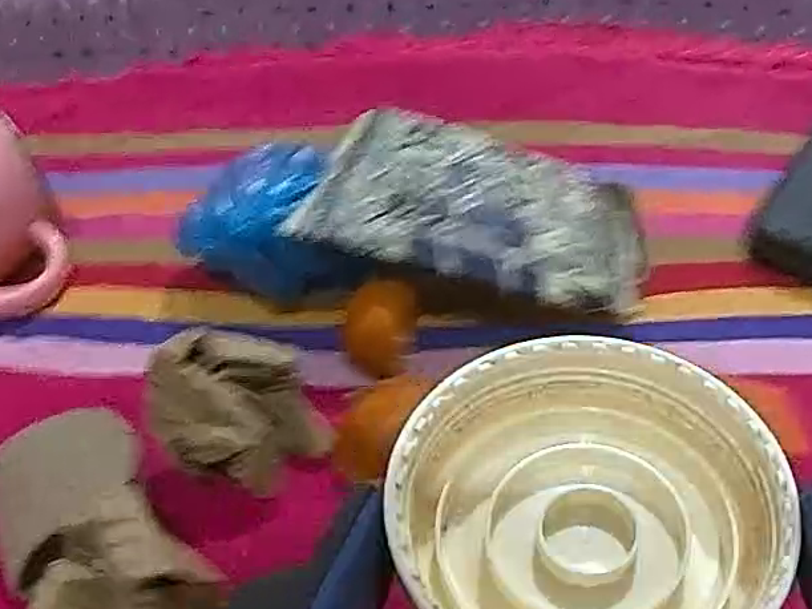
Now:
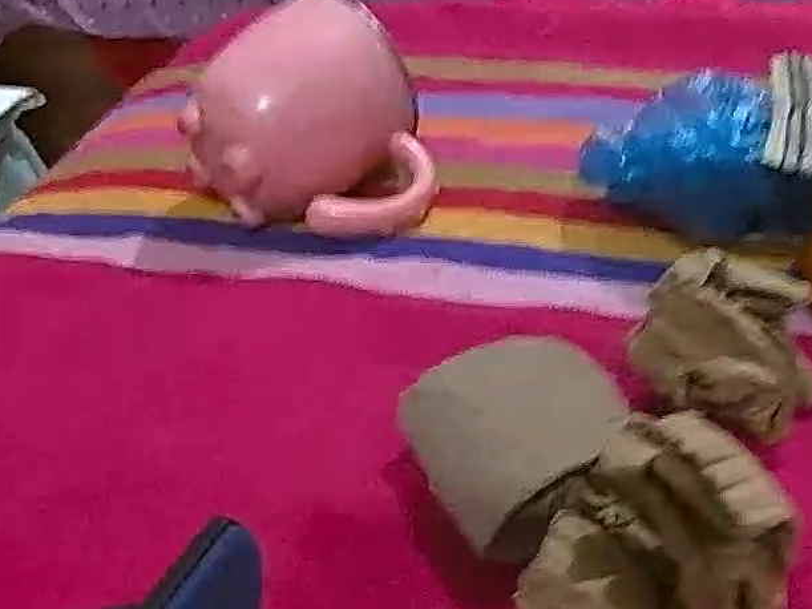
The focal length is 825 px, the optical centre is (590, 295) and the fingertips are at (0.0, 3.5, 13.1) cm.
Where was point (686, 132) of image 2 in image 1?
[236, 207]
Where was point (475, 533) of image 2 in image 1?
[9, 579]
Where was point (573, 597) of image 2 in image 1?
out of view
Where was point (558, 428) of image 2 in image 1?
[70, 491]
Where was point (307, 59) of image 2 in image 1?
out of view
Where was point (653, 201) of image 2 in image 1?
[231, 269]
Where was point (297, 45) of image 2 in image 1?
out of view
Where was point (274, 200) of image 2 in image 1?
out of view
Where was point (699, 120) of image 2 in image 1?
[245, 195]
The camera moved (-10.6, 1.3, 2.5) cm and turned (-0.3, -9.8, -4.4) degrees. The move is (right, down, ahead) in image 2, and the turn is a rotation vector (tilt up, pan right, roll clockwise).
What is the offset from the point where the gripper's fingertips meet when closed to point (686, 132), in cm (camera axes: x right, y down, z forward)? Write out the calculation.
Same point in image 1: (236, 207)
Lens distortion: too large to triangulate
Depth by eye ≈ 26.3 cm
Right of the camera = (x − centre x) × depth ÷ focal length = (686 − 590) × 26.3 ÷ 825 = 3.1 cm
Down from the camera = (y − centre y) × depth ÷ focal length = (132 − 295) × 26.3 ÷ 825 = -5.2 cm
Offset = (right, down, depth) − fingertips = (3.1, -5.2, 26.3) − (0.0, 3.5, 13.1) = (3.1, -8.7, 13.2) cm
Between the fingers? no
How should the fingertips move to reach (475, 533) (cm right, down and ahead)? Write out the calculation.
Same point in image 1: (9, 579)
Lens distortion: too large to triangulate
Depth by eye ≈ 17.4 cm
Right of the camera ≈ -2.5 cm
Down from the camera ≈ 5.2 cm
Offset = (right, down, depth) − fingertips = (-2.5, 5.2, 17.4) − (0.0, 3.5, 13.1) = (-2.5, 1.7, 4.3) cm
Between the fingers? no
